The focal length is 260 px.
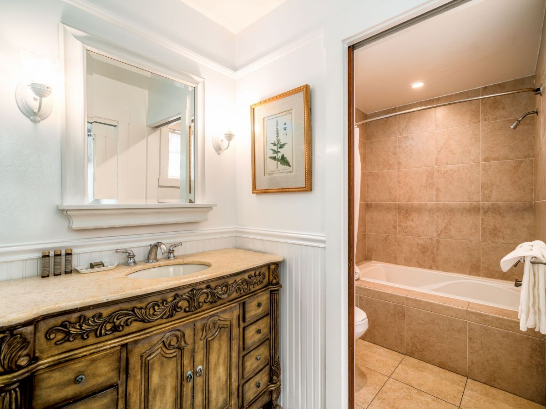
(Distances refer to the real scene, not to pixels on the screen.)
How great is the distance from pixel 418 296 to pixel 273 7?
2.48 metres

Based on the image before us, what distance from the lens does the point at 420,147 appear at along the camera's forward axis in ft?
9.44

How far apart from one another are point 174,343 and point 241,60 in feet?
6.31

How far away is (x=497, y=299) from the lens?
7.73 ft

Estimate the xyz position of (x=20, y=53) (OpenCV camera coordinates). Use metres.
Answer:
(-1.09, -0.65, 1.11)

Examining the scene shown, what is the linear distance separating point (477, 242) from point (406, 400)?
1.69m

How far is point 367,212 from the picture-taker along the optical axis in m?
3.29

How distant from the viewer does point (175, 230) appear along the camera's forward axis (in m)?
1.67

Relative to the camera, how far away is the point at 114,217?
4.47 ft

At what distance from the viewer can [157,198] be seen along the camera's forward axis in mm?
1578

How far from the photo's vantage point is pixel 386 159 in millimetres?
3127

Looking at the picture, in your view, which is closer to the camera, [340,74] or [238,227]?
[340,74]

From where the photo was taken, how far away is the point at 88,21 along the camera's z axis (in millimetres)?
1312

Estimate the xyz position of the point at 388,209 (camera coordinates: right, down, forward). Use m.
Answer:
(1.41, 0.06, 3.12)

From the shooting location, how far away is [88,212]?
125 centimetres

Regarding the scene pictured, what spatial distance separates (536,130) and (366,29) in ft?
5.85

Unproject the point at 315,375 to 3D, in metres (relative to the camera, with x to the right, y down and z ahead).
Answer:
(0.25, 1.00, 1.49)

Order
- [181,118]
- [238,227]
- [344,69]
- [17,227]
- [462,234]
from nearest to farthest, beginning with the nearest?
[17,227] → [344,69] → [181,118] → [238,227] → [462,234]

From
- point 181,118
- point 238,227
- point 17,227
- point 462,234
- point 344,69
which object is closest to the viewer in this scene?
point 17,227

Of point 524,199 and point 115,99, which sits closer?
point 115,99

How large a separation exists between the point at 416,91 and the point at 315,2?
1594 millimetres

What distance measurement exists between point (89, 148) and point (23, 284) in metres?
0.68

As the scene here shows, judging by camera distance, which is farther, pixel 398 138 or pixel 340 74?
pixel 398 138
